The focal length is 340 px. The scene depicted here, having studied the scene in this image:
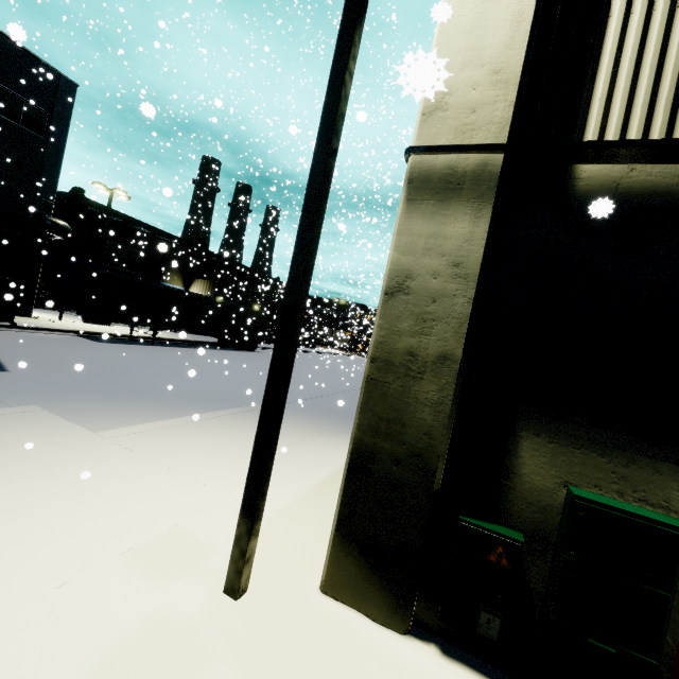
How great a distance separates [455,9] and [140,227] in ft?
134

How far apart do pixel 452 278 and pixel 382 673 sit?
3.60 m

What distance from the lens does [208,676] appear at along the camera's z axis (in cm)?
261

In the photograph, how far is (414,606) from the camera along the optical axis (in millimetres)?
3363

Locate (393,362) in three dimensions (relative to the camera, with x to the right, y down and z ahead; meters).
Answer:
(0.56, 0.24, 3.57)

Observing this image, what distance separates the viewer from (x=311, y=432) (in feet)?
31.2

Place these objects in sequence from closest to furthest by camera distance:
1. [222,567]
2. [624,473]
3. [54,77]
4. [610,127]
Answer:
1. [624,473]
2. [610,127]
3. [222,567]
4. [54,77]

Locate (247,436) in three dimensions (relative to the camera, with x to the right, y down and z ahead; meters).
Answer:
(-2.20, 2.32, 8.12)

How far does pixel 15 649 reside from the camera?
2516mm

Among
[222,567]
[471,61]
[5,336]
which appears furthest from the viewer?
[5,336]

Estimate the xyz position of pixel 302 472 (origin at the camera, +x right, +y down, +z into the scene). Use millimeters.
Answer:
(-721, 2623, 6688)

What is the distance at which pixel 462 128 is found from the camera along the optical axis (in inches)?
137

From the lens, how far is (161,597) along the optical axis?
10.6 feet

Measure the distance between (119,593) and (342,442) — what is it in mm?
6353

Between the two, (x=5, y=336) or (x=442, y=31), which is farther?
(x=5, y=336)

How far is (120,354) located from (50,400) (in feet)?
29.1

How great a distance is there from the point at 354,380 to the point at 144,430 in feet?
65.1

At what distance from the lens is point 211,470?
599cm

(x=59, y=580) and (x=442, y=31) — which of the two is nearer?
(x=59, y=580)

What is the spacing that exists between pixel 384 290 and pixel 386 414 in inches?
51.9

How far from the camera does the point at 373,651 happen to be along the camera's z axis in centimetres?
312

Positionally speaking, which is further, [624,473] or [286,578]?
[286,578]

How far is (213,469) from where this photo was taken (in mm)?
6051
